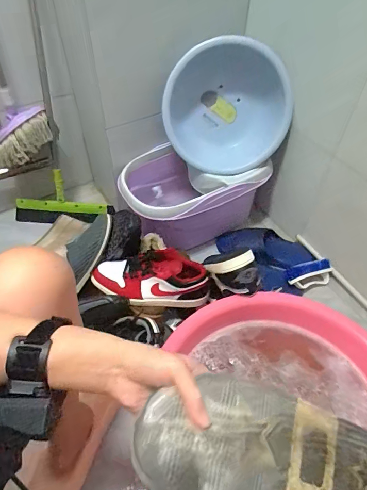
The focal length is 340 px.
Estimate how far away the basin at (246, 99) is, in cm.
88.8
